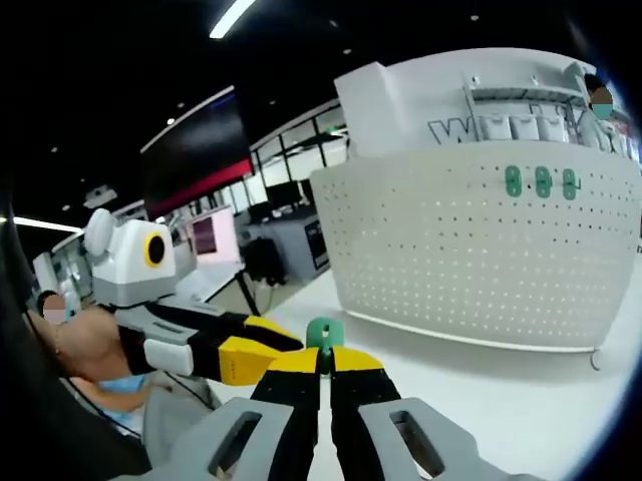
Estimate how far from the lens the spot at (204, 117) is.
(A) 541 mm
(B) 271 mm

(A) 541 mm

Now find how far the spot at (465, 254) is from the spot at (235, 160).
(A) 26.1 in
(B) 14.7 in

(A) 26.1 in

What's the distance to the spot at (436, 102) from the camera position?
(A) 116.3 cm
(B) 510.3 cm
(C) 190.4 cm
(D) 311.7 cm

(C) 190.4 cm

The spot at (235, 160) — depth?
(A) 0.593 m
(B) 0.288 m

(A) 0.593 m

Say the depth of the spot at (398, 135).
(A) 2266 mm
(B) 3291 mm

(A) 2266 mm

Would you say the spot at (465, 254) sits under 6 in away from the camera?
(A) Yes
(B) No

(B) No

